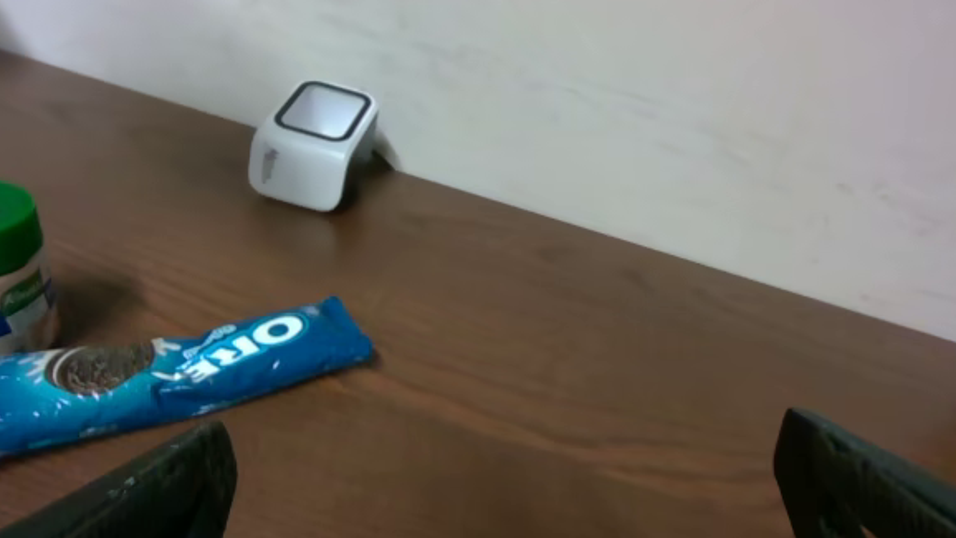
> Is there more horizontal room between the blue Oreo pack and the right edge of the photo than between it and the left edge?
Yes
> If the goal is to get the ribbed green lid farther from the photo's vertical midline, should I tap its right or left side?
Right
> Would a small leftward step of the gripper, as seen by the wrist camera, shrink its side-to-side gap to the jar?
Yes
